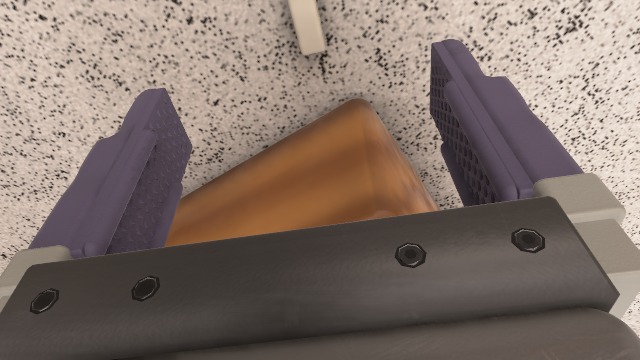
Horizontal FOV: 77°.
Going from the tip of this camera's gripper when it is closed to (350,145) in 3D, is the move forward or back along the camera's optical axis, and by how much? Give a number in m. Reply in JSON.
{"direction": "forward", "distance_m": 0.100}

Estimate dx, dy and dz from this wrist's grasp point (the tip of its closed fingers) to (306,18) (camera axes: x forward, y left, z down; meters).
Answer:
(0.088, 0.001, -0.066)

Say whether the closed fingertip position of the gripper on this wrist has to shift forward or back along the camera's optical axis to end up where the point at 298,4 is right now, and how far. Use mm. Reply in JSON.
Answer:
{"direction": "forward", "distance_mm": 82}

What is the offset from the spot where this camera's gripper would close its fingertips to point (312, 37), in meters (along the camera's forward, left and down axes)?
(0.095, -0.002, -0.057)

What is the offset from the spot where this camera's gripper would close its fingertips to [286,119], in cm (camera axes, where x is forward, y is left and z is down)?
(15.2, 1.9, -1.5)

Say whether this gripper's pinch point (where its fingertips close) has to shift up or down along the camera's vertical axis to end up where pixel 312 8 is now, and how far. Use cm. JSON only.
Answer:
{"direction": "up", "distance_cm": 7.0}

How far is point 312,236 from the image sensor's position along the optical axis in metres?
0.068

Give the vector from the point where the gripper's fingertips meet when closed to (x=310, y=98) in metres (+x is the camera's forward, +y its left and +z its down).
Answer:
(0.141, 0.000, -0.029)

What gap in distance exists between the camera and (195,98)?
11.35 inches

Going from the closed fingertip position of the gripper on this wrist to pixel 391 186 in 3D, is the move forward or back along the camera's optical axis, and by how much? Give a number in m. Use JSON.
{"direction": "forward", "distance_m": 0.073}

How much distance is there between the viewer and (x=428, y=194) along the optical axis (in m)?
0.339

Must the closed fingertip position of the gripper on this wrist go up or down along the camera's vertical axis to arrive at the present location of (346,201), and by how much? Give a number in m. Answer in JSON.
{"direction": "down", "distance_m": 0.042}

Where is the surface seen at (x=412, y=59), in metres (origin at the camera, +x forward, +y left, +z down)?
(0.274, -0.063, -0.083)

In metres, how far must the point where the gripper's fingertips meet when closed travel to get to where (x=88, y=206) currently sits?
0.081

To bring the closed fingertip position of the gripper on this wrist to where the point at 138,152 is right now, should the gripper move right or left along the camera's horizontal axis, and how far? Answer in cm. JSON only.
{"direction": "left", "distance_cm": 4.6}

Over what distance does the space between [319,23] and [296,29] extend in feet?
0.047

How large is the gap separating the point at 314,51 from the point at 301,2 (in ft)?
0.100

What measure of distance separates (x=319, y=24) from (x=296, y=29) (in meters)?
0.014

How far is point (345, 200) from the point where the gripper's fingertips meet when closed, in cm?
8.4

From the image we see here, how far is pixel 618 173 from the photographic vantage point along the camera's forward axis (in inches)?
13.83
